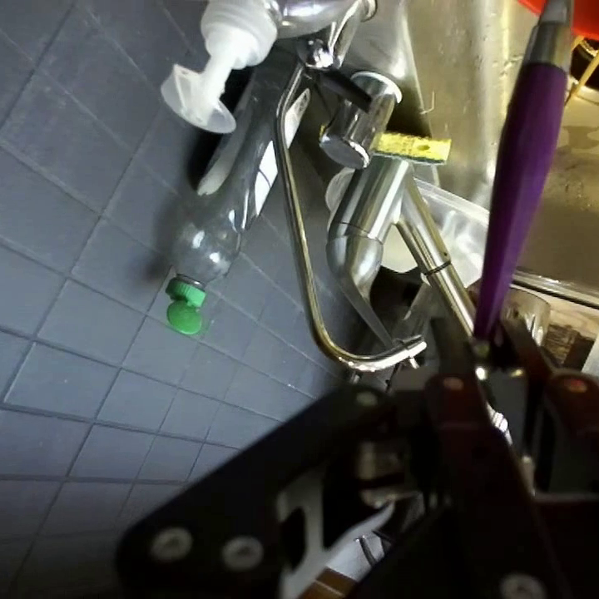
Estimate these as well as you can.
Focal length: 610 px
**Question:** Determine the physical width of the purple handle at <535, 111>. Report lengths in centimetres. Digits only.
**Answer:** 1.1

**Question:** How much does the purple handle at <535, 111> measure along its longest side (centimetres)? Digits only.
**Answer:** 6.6

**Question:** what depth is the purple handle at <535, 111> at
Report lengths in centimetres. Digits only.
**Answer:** 13.6

